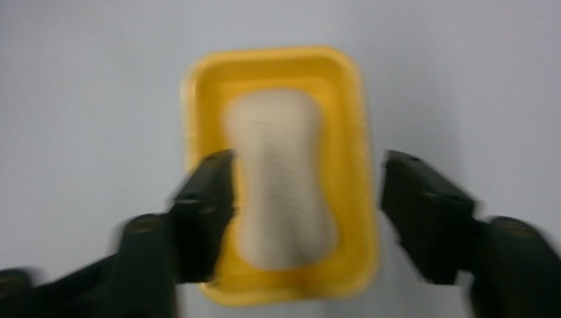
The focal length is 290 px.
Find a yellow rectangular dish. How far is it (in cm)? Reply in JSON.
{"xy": [199, 100], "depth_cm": 15.3}
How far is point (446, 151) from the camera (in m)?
0.187
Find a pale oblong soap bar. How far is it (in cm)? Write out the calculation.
Position in the image: (281, 175)
Endpoints: (272, 89), (291, 268)
Apparent size = sqrt((291 - 272)**2 + (268 - 89)**2) = 180 px
Physical size ~ 9.0 cm
Distance = focal length * physical size / apparent size = 290 * 9.0 / 180 = 14.5 cm
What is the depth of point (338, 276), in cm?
14.6
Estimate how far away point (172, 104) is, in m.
0.184
